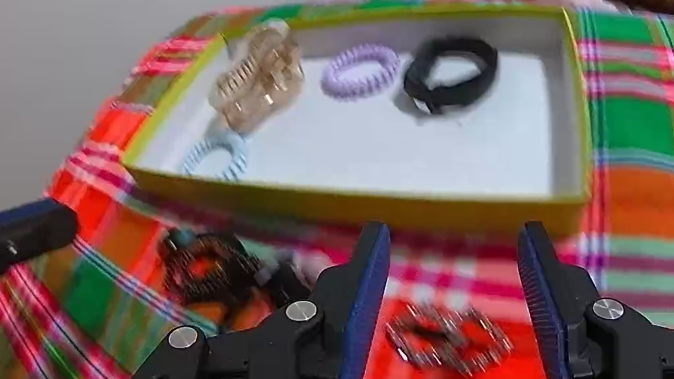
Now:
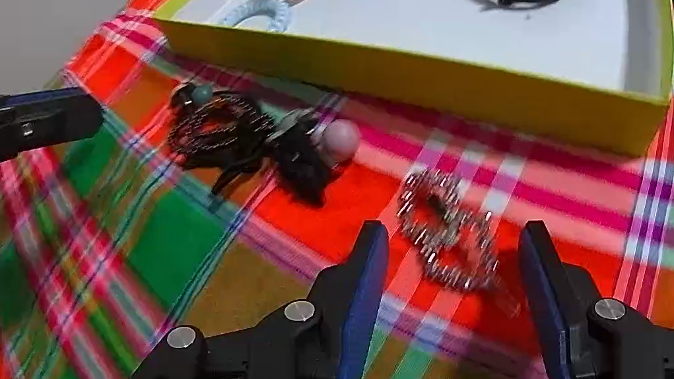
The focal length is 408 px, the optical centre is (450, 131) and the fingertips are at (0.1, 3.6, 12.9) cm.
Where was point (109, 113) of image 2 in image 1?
[97, 256]
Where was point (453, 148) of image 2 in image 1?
[413, 260]
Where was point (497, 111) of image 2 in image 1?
[445, 223]
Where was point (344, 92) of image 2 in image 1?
[310, 222]
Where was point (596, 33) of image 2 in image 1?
[522, 127]
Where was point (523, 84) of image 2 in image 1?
[460, 206]
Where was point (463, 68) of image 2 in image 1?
[407, 200]
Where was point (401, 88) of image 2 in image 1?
[359, 217]
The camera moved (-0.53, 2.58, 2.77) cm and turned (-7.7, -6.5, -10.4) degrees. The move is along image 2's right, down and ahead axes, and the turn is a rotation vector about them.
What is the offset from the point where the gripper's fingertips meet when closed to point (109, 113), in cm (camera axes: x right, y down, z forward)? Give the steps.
Same point in image 1: (97, 256)
Lens distortion: too large to triangulate
Depth by eye ≈ 19.2 cm
Right of the camera ≈ -21.8 cm
Down from the camera ≈ -1.1 cm
Offset = (right, down, depth) - fingertips = (-21.8, -1.1, 19.2) - (0.1, 3.6, 12.9) = (-21.9, -4.7, 6.3) cm
If I closed now, would that point be between the fingertips? no
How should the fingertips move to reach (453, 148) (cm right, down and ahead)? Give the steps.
Same point in image 1: (413, 260)
Lens distortion: too large to triangulate
Depth by eye ≈ 15.8 cm
Right of the camera = (x - centre x) · depth / focal length = (453 - 450) · 15.8 / 408 = 0.1 cm
Down from the camera = (y - centre y) · depth / focal length = (148 - 131) · 15.8 / 408 = 0.7 cm
Offset = (right, down, depth) - fingertips = (0.1, 0.7, 15.8) - (0.1, 3.6, 12.9) = (0.0, -2.9, 2.9) cm
If I closed now, would that point be between the fingertips? no
